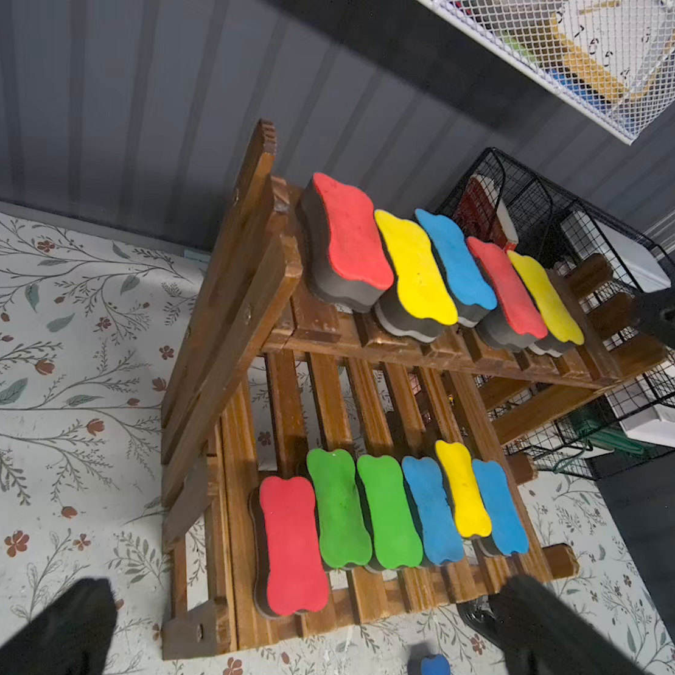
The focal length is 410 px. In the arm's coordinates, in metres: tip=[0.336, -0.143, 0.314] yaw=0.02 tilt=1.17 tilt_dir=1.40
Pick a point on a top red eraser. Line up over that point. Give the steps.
Top red eraser: at (358, 260)
Spot straight below the gripper: (141, 671)
Error right in the image ≈ 0.031 m
Error up in the image ≈ 0.132 m
Image right, in the arm's axes = (cos(yaw), sin(yaw)) = (cos(0.02), sin(0.02)) = (1.000, 0.020)
Image up, in the arm's axes = (-sin(yaw), cos(yaw)) = (-0.020, 1.000)
Move = error right * image right + error up * image up = 0.031 * (1.000, 0.020) + 0.132 * (-0.020, 1.000) = (0.028, 0.133) m
New position = tip + move = (0.336, -0.143) + (0.028, 0.133) = (0.364, -0.010) m
Distance to move = sqrt(0.028^2 + 0.133^2) = 0.136 m
Already lined up (within 0.02 m)? 0.136 >= 0.02, so no
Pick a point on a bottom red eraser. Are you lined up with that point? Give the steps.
Bottom red eraser: at (297, 582)
Spot straight below the gripper: (141, 671)
Error right in the image ≈ 0.055 m
Error up in the image ≈ 0.031 m
Image right, in the arm's axes = (cos(yaw), sin(yaw)) = (cos(0.02), sin(0.02)) = (1.000, 0.020)
Image up, in the arm's axes = (-sin(yaw), cos(yaw)) = (-0.020, 1.000)
Move = error right * image right + error up * image up = 0.055 * (1.000, 0.020) + 0.031 * (-0.020, 1.000) = (0.054, 0.032) m
New position = tip + move = (0.336, -0.143) + (0.054, 0.032) = (0.390, -0.111) m
Distance to move = sqrt(0.054^2 + 0.032^2) = 0.063 m
Lined up (within 0.02 m)? 0.063 >= 0.02, so no
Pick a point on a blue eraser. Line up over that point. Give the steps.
Blue eraser: at (423, 473)
Spot straight below the gripper: (141, 671)
Error right in the image ≈ 0.155 m
Error up in the image ≈ 0.109 m
Image right, in the arm's axes = (cos(yaw), sin(yaw)) = (cos(0.02), sin(0.02)) = (1.000, 0.020)
Image up, in the arm's axes = (-sin(yaw), cos(yaw)) = (-0.020, 1.000)
Move = error right * image right + error up * image up = 0.155 * (1.000, 0.020) + 0.109 * (-0.020, 1.000) = (0.153, 0.112) m
New position = tip + move = (0.336, -0.143) + (0.153, 0.112) = (0.489, -0.031) m
Distance to move = sqrt(0.153^2 + 0.112^2) = 0.190 m
Already lined up (within 0.02 m)? 0.190 >= 0.02, so no
